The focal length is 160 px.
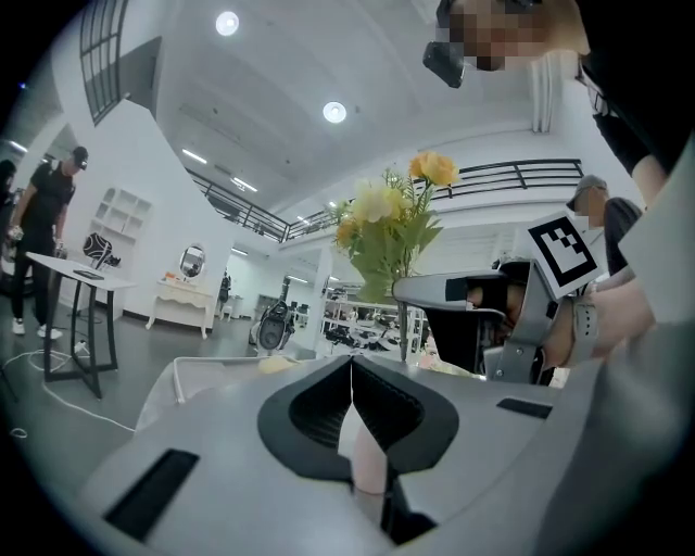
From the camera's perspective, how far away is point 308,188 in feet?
15.591

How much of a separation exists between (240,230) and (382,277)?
15.197ft

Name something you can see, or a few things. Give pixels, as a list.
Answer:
- vase (366, 462)

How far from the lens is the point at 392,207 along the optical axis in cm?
16.5

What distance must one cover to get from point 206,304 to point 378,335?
9.344ft

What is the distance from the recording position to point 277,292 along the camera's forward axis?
16.145 ft

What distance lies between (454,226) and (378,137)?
113.27 inches

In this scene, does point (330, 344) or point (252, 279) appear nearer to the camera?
point (330, 344)

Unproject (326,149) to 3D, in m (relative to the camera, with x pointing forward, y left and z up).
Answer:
(3.621, 0.567, 3.377)

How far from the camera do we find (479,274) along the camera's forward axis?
0.370ft

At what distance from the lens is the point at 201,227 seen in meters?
2.090

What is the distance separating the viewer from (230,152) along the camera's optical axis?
357.1 cm

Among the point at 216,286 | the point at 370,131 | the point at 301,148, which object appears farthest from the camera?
the point at 301,148

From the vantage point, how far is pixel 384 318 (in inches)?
101.12

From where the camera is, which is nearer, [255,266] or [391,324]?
[391,324]

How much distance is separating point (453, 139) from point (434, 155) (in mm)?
4381

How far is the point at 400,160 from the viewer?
11.112ft

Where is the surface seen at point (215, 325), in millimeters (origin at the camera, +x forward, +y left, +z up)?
(2902, 2856, -1018)
